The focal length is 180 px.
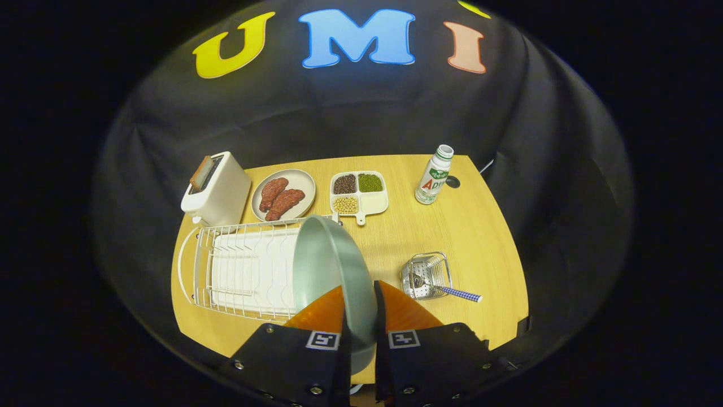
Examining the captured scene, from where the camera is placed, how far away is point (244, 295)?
12.98 inches

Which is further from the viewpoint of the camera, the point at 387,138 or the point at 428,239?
the point at 387,138

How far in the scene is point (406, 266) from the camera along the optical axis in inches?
14.13

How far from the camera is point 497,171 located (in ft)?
2.329

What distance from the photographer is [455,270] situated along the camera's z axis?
0.385 meters

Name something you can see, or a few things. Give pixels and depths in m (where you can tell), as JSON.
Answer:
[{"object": "small perforated metal basket", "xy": [426, 274], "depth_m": 0.366}, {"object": "white toaster", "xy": [217, 189], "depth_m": 0.348}, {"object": "pale green round plate", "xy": [333, 271]}, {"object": "blue-checked handle", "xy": [452, 292]}, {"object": "green label", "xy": [434, 174], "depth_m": 0.393}, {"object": "light wooden bench", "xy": [480, 226], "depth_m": 0.455}]

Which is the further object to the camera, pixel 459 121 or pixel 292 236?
pixel 459 121

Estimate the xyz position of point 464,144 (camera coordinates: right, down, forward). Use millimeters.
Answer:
(434, -339, 699)

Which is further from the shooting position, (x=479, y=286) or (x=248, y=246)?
(x=248, y=246)

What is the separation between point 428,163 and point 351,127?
1.141 ft

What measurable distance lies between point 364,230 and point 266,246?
0.255 m

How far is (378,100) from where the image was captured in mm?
508

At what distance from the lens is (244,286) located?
0.343 m

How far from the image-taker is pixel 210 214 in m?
0.342

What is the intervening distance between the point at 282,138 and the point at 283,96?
18.7 centimetres

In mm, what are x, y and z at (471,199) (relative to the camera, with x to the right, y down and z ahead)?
(325, -42, 511)

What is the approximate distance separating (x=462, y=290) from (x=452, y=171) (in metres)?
0.443

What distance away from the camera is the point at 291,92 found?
0.428 m
